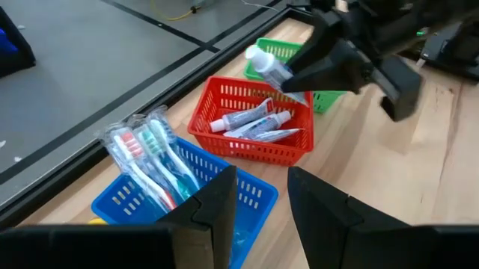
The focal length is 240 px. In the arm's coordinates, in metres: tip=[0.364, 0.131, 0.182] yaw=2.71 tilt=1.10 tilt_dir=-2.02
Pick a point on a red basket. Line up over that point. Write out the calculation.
Red basket: pixel (251, 146)
Going straight down, the gripper lands: below the picture
Gap right in the picture: about 0.007 m
Gap up in the picture: about 0.134 m
Picture right, in the arm's axes = (cos(yaw), sin(yaw)) = (cos(2.71), sin(2.71)) = (-0.908, 0.418)
Picture up, in the arm's axes = (-sin(yaw), cos(yaw)) = (-0.418, -0.908)
Move = gap right * picture right + gap up * picture up = 0.007 * (-0.908, 0.418) + 0.134 * (-0.418, -0.908) = (-0.062, -0.119) m
Goal = tip + move = (0.364, 0.131) + (-0.062, -0.119) = (0.302, 0.012) m
Length of the move = sqrt((-0.062)^2 + (-0.119)^2) = 0.134 m
Already lined up (within 0.02 m)? 0.134 >= 0.02, so no
